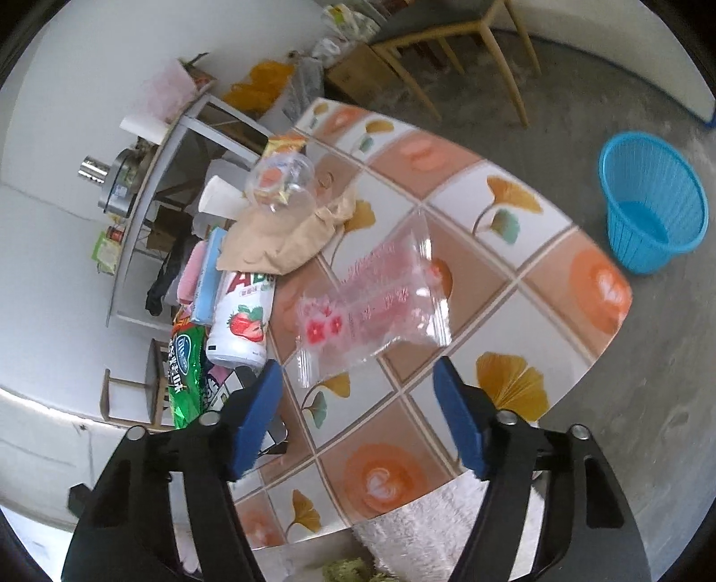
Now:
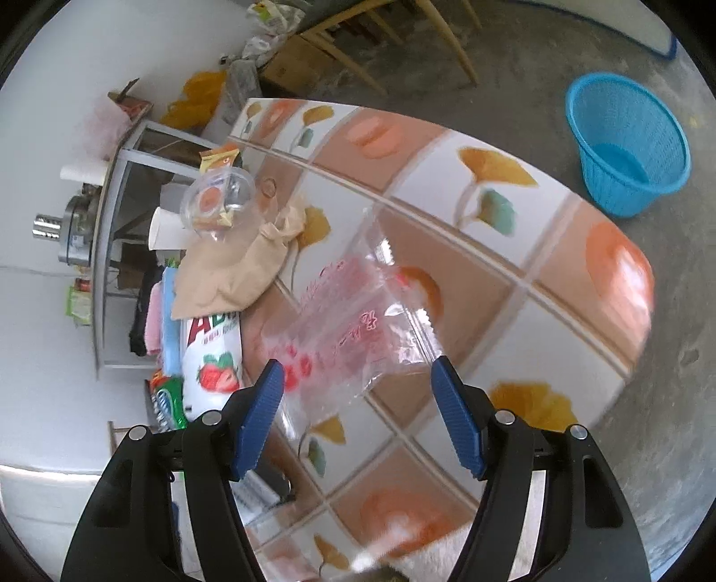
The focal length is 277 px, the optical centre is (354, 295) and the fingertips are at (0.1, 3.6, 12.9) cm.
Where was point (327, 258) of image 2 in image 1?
[368, 243]
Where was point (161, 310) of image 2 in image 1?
[204, 263]
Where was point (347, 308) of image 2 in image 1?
[382, 284]
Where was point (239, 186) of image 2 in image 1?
[299, 172]
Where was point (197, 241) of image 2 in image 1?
[252, 210]
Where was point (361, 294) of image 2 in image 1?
[397, 275]
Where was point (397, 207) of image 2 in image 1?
[430, 212]
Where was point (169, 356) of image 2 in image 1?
[201, 304]
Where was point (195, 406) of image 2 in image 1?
[220, 346]
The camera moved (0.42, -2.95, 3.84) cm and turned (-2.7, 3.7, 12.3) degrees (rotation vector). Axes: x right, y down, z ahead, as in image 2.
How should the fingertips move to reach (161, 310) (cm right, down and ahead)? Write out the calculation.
Match in image 1: (204, 263)
Lens distortion: too large to triangulate
Estimated depth ≈ 26.9 cm
Right of the camera ≈ -22.8 cm
Down from the camera ≈ 1.8 cm
From the fingertips = (right, down, depth) − fingertips = (-22.8, 1.8, 26.9) − (0.1, 3.6, 12.9) = (-22.9, -1.8, 14.0) cm
Between the fingers? no
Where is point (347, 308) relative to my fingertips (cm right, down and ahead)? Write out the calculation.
Match in image 1: (382, 284)
Lens distortion: small
Without the rotation = (382, 284) rotated by (2.7, -3.7, -12.3) degrees = (360, 267)
Disparity in y = 267 − 308 = -41 px
Pixels from centre = 267 − 295 = -28 px
Depth = (focal length × move down − pixels from centre × move ahead) ÷ disparity = (277 × (-2.95) − (-28) × 3.84) ÷ (-41) = (-817.15 − (-107.52)) ÷ (-41) = -709.63 ÷ (-41) = 17.3 cm
Right of the camera = (x − centre x) × depth ÷ focal length = (347 − 354) × 17.3 ÷ 277 = -0.4 cm
Down from the camera = (y − centre y) × depth ÷ focal length = (308 − 295) × 17.3 ÷ 277 = 0.8 cm
From the fingertips = (right, down, depth) − fingertips = (-0.4, 0.8, 17.3) − (0.1, 3.6, 12.9) = (-0.5, -2.8, 4.4) cm
Between the fingers? no
